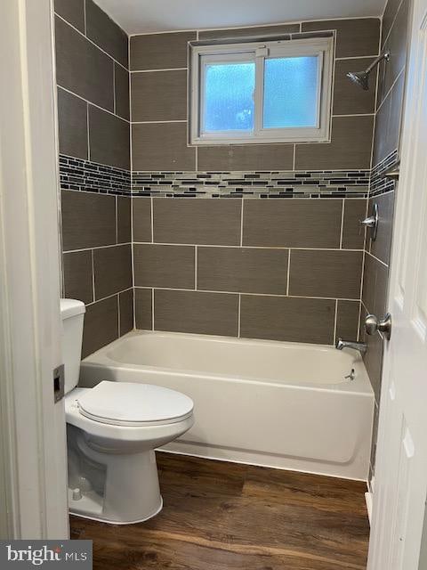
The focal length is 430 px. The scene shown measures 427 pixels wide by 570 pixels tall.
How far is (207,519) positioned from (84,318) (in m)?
1.20

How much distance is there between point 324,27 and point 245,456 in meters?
2.39

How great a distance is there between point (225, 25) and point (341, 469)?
2.51 metres

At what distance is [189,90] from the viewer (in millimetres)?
2684

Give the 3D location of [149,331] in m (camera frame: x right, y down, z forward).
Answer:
(-0.44, 0.32, 2.97)

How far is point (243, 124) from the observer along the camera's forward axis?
2.68 metres

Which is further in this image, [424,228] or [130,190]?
[130,190]

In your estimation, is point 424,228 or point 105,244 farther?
point 105,244

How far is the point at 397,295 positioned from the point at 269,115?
1.88 meters

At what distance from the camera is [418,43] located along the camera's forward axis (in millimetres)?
965

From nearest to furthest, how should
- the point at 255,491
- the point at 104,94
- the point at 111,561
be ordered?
the point at 111,561
the point at 255,491
the point at 104,94

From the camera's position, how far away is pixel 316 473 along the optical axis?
2137mm

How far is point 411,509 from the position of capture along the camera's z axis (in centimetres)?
78

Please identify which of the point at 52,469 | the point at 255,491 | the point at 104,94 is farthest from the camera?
the point at 104,94

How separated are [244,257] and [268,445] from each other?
1.14m

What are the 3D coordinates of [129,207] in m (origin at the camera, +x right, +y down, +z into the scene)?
(-0.55, -0.51, 2.84)

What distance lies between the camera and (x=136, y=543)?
1.67 metres

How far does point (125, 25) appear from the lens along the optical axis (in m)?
2.55

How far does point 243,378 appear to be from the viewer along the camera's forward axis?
7.14 feet

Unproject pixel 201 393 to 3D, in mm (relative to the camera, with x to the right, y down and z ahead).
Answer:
(-62, 556, 2223)

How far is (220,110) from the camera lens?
272cm

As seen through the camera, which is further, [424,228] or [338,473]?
[338,473]

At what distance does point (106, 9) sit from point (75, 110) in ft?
2.18
